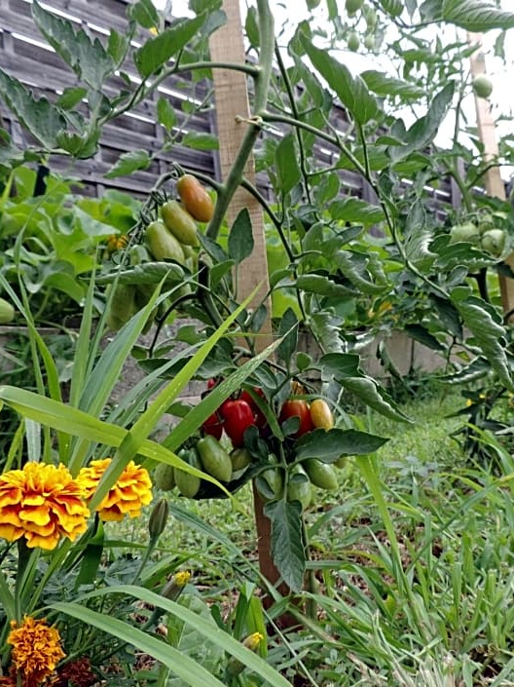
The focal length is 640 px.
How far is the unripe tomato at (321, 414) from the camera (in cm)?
81.7
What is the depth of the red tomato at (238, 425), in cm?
82.8
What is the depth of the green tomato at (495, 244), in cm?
152.1
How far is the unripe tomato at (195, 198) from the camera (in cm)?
80.6
